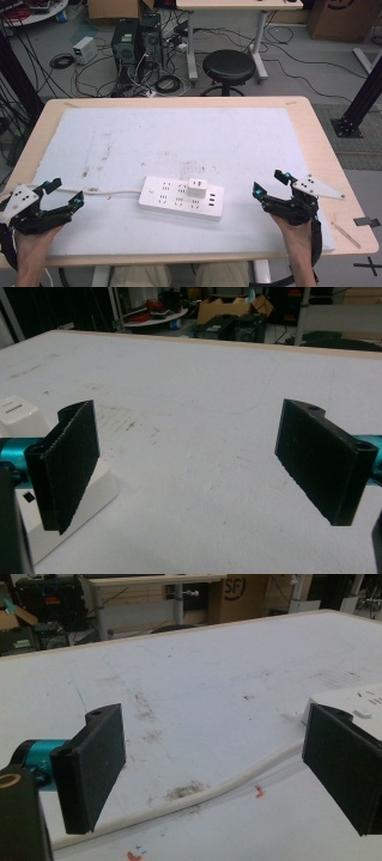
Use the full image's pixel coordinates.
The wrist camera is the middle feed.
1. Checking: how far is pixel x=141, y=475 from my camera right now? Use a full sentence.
From where the picture was taken, pixel x=141, y=475 is about 22.7 cm away.
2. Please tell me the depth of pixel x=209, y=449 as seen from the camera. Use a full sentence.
The camera is separated from pixel x=209, y=449 by 25.1 cm.
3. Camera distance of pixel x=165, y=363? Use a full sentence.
The z-distance from the camera to pixel x=165, y=363 is 42.6 cm.
